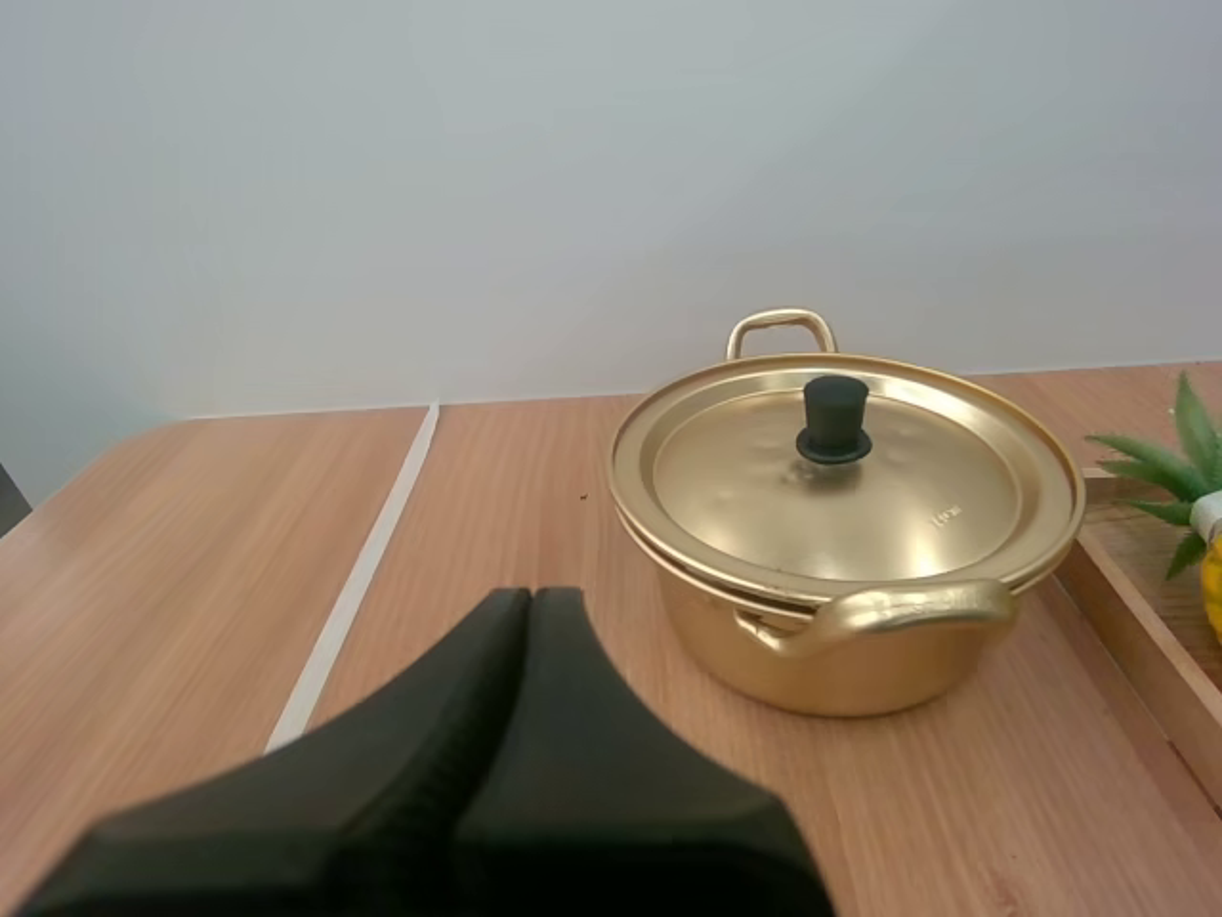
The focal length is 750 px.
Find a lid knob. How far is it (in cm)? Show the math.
Position in the image: (833, 438)
Opposite edges: (834, 375), (834, 463)
Size in the image = 463 - 375 = 88 px
Actual size ≈ 3.2 cm
Distance from the camera = focal length * actual size / size in the image = 750 * 3.2 / 88 = 27.3 cm
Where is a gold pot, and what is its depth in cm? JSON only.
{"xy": [846, 514], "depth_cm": 25.0}
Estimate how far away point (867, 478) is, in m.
0.264
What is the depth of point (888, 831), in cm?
22.9
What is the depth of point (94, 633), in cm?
33.1
